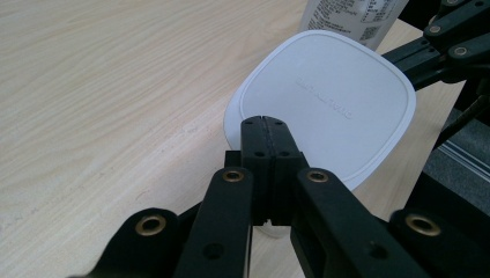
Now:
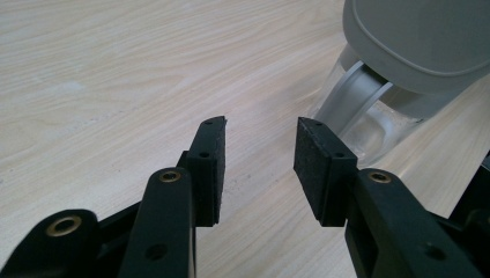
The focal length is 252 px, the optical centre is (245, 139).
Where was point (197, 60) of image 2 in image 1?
[108, 132]
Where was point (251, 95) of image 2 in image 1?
[167, 167]
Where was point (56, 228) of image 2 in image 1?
on the gripper
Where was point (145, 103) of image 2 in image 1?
[46, 201]
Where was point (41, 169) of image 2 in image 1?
out of view
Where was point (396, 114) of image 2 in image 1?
hidden
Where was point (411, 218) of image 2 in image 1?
on the gripper
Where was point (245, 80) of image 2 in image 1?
[162, 148]
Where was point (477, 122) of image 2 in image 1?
[406, 151]
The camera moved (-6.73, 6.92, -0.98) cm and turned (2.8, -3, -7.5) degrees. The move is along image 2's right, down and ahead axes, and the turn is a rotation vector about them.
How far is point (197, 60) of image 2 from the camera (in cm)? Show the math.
In image 1: (108, 132)
Lens distortion: small
Without the rotation = (108, 132) rotated by (-2.8, 3, 7.5) degrees = (126, 128)
Shift in x = 126 − 197 = -71 px
Pixels from centre = 126 − 245 = -119 px
Depth = (focal length × move right − pixels from centre × move ahead) / shift = (252 × (-6.73) − (-119) × (-0.98)) / (-71) = (-1695.96 − 116.62) / (-71) = -1812.58 / (-71) = 25.5 cm
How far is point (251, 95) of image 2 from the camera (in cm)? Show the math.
In image 1: (167, 167)
Lens distortion: small
Without the rotation = (167, 167) rotated by (-2.8, 3, 7.5) degrees = (177, 169)
Shift in x = 177 − 251 = -74 px
Pixels from centre = 177 − 245 = -68 px
Depth = (focal length × move right − pixels from centre × move ahead) / shift = (252 × (-6.73) − (-68) × (-0.98)) / (-74) = (-1695.96 − 66.64) / (-74) = -1762.6 / (-74) = 23.8 cm
